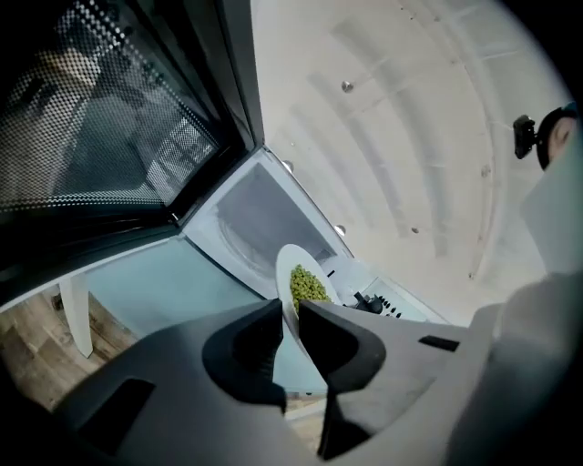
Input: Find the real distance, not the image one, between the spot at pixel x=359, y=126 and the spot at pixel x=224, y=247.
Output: Approx. 371 centimeters.
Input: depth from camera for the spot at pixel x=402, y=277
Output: Approx. 346 centimeters.
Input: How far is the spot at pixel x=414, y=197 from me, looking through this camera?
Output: Approx. 265 centimeters.
